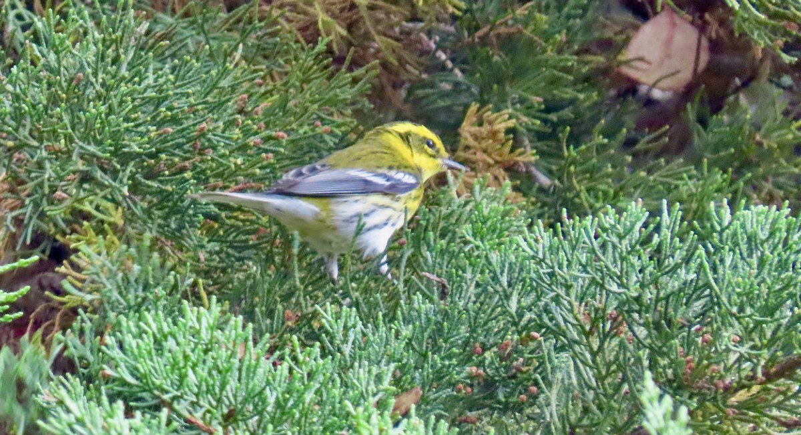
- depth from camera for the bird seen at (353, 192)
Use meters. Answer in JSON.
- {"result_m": 0.478}
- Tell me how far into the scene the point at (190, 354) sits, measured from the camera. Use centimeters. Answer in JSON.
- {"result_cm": 29.2}
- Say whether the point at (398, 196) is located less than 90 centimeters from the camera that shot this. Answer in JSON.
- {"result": true}
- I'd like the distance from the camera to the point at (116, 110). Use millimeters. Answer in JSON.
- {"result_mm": 358}
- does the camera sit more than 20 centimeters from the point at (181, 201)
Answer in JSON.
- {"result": true}
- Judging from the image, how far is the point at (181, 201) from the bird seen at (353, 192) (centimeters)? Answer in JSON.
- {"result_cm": 12.1}
